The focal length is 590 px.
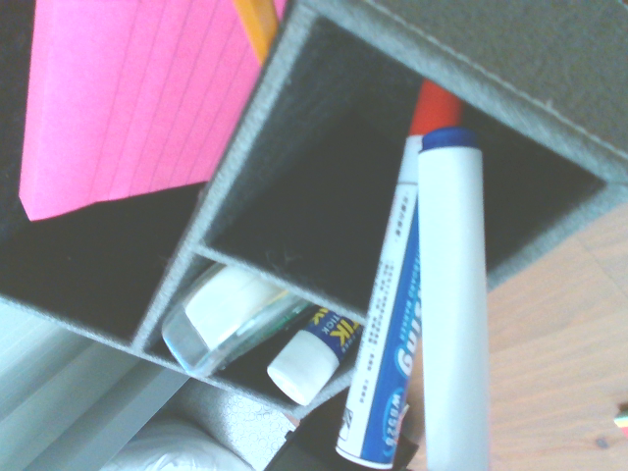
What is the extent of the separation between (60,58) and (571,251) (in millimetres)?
171

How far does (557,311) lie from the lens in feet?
0.74

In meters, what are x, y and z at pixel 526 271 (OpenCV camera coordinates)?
(0.079, 0.013, 0.223)

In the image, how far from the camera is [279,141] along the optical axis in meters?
0.14

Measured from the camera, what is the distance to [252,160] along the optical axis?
0.447 ft

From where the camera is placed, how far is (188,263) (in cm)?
17.3

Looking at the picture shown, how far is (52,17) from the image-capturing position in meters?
0.13

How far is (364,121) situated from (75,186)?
0.10 metres

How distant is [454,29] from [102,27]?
86mm

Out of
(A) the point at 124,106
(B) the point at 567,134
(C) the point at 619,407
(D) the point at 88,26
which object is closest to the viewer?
(B) the point at 567,134

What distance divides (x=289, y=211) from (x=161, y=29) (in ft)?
0.20

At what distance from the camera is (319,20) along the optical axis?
10.3cm

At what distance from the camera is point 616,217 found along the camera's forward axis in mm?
194

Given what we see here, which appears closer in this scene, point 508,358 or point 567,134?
point 567,134

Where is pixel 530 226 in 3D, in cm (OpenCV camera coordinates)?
(4.9, -0.2, 13.5)

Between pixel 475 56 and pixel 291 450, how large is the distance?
0.27 m

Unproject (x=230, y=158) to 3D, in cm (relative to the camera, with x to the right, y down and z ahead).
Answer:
(-1.8, -1.7, 13.1)

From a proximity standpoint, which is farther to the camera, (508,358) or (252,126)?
(508,358)

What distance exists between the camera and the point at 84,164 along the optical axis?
191mm

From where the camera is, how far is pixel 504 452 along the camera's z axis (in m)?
0.30

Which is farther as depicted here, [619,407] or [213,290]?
[619,407]

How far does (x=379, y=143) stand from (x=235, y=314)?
7.8 centimetres

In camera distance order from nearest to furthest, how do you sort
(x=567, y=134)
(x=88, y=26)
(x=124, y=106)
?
(x=567, y=134)
(x=88, y=26)
(x=124, y=106)
